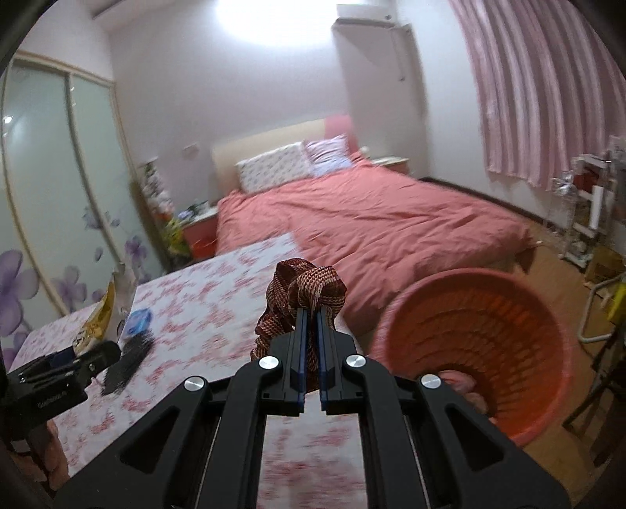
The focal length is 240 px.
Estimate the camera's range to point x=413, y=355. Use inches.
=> 14.4 inches.
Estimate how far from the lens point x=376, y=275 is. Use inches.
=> 29.3 inches.
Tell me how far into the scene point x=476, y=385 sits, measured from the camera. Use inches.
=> 13.7 inches.
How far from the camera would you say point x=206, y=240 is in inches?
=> 82.0 inches.
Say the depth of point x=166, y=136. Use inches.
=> 73.2 inches.
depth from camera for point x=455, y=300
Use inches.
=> 13.3 inches.
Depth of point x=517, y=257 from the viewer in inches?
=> 35.5 inches.
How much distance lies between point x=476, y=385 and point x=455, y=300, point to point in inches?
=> 8.3 inches.
